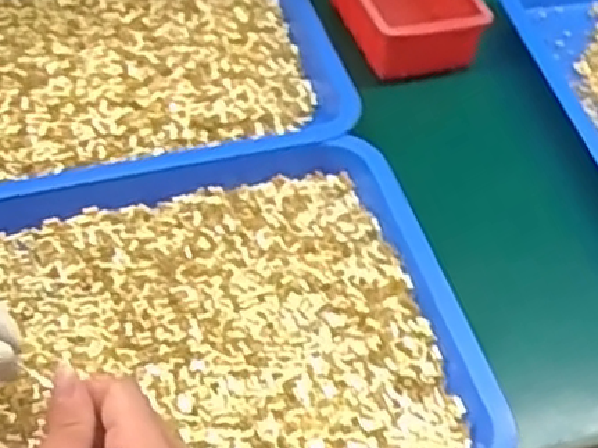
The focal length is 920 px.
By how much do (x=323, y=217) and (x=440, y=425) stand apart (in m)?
0.17

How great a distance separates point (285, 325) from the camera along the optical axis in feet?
1.97

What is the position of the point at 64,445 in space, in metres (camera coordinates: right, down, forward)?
(-0.113, 0.107, 0.433)

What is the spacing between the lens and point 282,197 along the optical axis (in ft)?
2.19

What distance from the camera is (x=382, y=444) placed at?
54.5 cm

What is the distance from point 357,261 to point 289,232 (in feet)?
0.17

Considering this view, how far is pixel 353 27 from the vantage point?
0.79 m

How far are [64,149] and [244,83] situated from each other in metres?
0.15

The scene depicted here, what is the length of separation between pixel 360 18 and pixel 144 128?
210 mm

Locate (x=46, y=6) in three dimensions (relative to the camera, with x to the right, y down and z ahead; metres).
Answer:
(-0.220, -0.189, 0.792)

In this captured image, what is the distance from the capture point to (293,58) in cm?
77.5

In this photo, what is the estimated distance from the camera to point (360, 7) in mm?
766

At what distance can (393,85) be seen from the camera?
0.78m

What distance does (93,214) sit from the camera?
64.7cm

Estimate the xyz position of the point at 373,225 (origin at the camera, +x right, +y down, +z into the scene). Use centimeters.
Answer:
(5.2, 0.1, 65.1)

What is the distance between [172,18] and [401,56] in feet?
0.65

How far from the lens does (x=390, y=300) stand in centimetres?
61.0
